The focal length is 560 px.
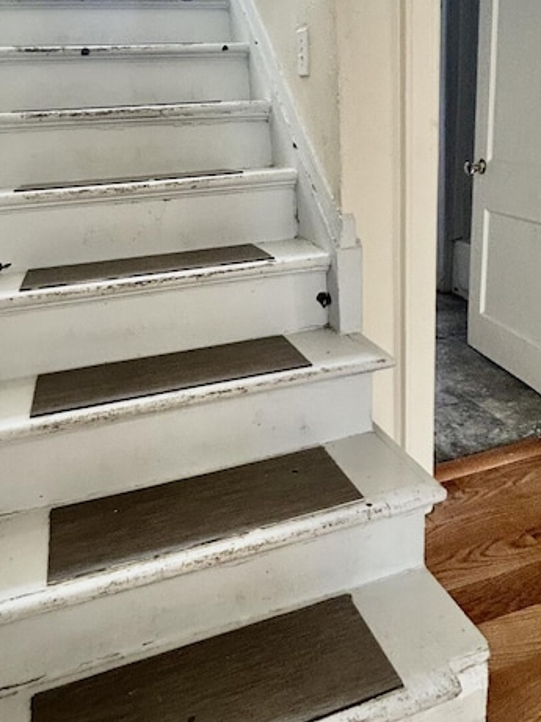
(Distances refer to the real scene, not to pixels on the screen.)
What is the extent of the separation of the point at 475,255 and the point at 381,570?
1598 millimetres

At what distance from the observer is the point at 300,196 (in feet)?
4.76

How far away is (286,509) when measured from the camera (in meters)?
1.09

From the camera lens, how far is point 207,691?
1.00m

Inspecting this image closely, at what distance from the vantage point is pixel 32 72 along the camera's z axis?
1.46m

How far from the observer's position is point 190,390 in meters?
1.13

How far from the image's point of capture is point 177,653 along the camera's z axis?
1.06 meters

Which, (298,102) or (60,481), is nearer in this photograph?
(60,481)

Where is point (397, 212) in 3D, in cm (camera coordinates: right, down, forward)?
(31, -37, 133)

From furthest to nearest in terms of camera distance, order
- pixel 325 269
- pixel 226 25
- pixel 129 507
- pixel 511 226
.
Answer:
1. pixel 511 226
2. pixel 226 25
3. pixel 325 269
4. pixel 129 507

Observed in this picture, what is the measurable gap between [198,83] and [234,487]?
1209 millimetres

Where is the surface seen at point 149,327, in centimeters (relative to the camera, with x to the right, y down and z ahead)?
(-28, -9, 126)

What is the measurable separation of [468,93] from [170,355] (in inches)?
98.6

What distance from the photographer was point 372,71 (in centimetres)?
119

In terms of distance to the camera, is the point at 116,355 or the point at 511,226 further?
the point at 511,226

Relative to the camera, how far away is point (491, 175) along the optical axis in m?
2.16

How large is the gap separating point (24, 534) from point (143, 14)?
1578 mm

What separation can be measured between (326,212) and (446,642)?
2.91ft

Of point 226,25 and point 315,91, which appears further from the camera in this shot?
point 226,25

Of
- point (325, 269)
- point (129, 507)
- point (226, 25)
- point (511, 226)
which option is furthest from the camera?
point (511, 226)

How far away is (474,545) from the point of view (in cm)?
159

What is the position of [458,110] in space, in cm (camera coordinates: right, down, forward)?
(102, -137, 288)

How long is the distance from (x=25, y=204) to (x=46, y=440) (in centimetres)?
58
